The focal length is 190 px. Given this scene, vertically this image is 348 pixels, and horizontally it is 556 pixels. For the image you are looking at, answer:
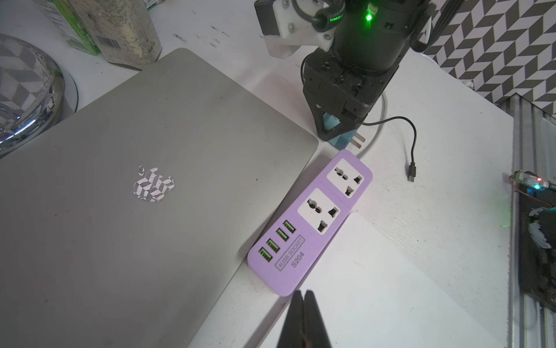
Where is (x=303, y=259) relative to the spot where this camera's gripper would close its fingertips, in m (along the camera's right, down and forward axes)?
(0.013, 0.013, 0.074)

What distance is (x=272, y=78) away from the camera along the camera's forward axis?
0.951 feet

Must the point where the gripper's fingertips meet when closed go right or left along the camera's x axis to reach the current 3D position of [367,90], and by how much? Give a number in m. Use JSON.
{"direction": "right", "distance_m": 0.068}

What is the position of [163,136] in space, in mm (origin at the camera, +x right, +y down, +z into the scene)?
(-129, -43, 199)

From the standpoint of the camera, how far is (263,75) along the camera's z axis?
0.288 m

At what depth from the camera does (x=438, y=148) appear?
30.1 centimetres

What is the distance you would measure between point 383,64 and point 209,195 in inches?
7.41

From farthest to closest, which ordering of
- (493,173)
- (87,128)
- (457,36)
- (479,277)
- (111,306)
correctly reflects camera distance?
(457,36) > (493,173) > (479,277) > (87,128) > (111,306)

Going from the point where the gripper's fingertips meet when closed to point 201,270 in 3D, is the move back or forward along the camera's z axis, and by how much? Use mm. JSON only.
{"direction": "forward", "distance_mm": 68}

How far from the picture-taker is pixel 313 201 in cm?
19.2

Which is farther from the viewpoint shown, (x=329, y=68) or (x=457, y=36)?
(x=457, y=36)

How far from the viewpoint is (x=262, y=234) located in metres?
0.191

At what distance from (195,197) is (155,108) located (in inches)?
4.20

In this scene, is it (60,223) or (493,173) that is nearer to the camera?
(60,223)

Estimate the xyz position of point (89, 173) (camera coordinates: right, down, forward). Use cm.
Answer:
(-17.9, -0.7, 17.4)

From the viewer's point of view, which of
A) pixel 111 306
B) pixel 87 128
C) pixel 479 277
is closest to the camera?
pixel 111 306

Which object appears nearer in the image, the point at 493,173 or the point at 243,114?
the point at 243,114

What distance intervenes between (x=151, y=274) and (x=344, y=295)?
168 mm

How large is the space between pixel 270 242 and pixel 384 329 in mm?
129

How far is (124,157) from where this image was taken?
185 millimetres

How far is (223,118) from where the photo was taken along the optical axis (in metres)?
0.220

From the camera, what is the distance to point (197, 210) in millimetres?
180

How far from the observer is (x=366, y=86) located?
169 millimetres

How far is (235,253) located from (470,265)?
0.285 m

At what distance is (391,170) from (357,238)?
0.115 meters

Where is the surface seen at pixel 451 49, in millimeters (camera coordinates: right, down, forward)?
(336, -258, 403)

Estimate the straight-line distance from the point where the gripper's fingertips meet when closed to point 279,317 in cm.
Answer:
9.3
